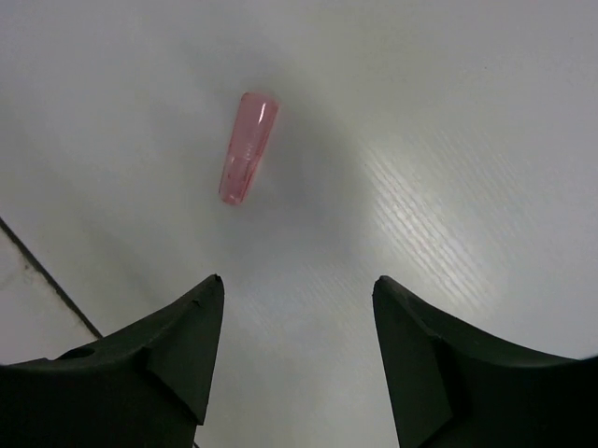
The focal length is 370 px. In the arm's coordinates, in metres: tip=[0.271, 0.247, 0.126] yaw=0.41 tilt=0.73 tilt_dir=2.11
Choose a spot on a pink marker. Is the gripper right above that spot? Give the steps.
Pink marker: at (256, 114)
Spot straight below the gripper: (322, 231)
Error right in the picture ≈ -0.048 m
Error up in the picture ≈ 0.088 m
Picture right, in the arm's axes = (cos(yaw), sin(yaw)) = (cos(0.41), sin(0.41)) = (0.917, 0.399)
Picture up, in the arm's axes = (-sin(yaw), cos(yaw)) = (-0.399, 0.917)
Move = error right × picture right + error up × picture up = -0.048 × (0.917, 0.399) + 0.088 × (-0.399, 0.917) = (-0.079, 0.062) m
New position = tip + move = (0.271, 0.247) + (-0.079, 0.062) = (0.192, 0.309) m
Length of the move = √((-0.079)² + 0.062²) = 0.100 m
Lined up (within 0.02 m)? 0.100 ≥ 0.02, so no
